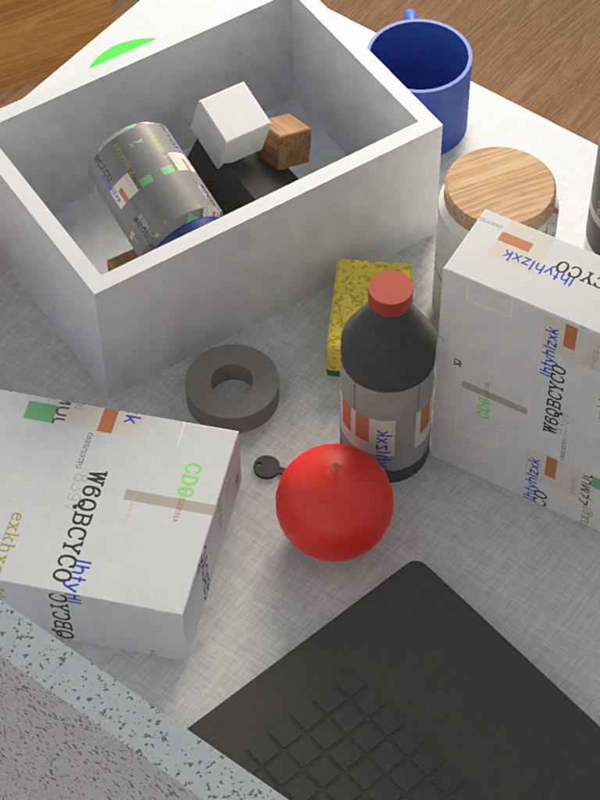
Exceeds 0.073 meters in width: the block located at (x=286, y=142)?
No.
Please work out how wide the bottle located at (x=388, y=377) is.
I'd put it at 0.06 meters.
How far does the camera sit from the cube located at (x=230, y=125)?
I'd estimate 1.55 meters.
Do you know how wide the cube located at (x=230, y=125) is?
Around 0.05 meters across.
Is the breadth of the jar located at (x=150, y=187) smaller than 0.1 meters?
Yes.
